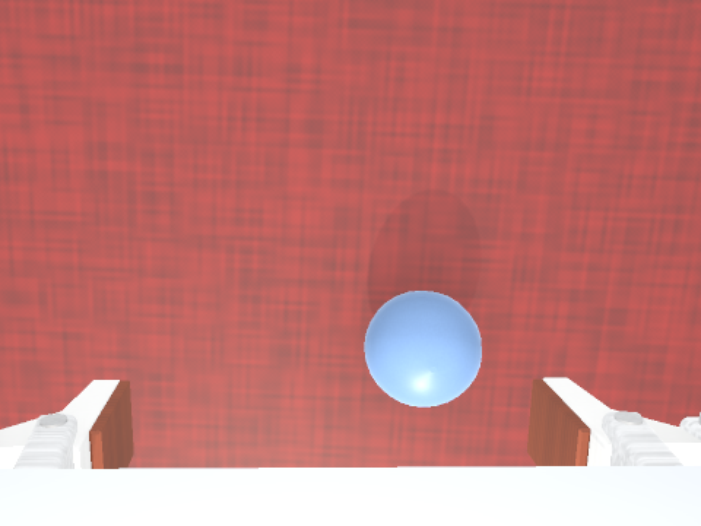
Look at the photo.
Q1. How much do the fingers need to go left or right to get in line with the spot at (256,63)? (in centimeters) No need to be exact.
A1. 2 left

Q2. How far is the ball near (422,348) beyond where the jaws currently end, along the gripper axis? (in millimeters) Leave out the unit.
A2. 69

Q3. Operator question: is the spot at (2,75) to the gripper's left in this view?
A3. yep

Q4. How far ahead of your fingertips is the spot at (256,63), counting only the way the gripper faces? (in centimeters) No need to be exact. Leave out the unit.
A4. 11

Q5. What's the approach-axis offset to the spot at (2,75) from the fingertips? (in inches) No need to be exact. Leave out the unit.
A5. 4

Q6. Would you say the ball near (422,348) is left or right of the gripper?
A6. right

